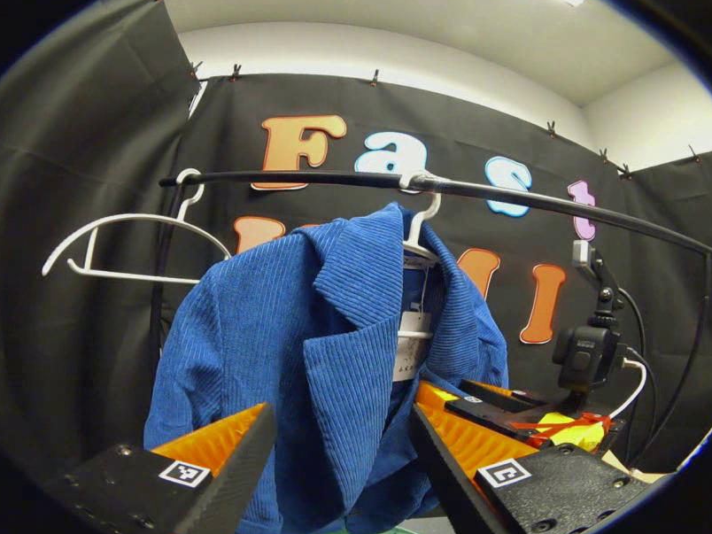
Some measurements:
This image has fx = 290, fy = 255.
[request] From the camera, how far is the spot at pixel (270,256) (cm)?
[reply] 18.7
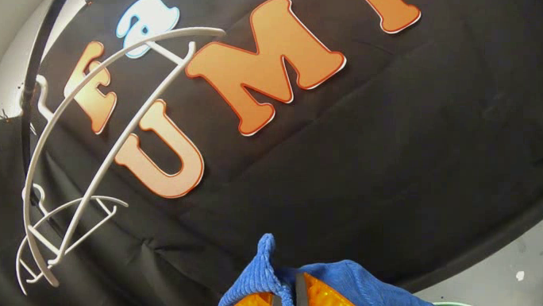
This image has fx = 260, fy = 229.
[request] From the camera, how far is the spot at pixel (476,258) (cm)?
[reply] 76.9
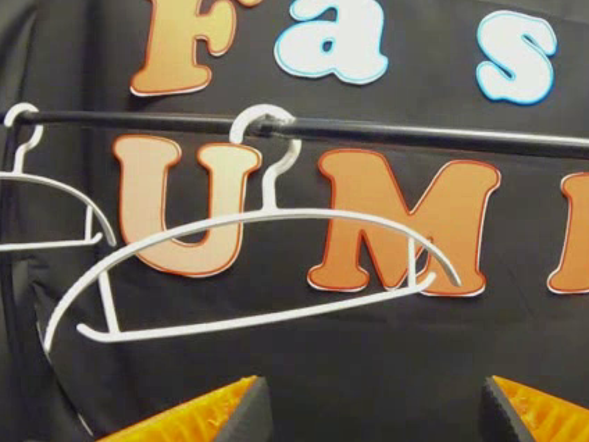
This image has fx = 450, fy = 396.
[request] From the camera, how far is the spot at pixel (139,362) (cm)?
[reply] 96.2
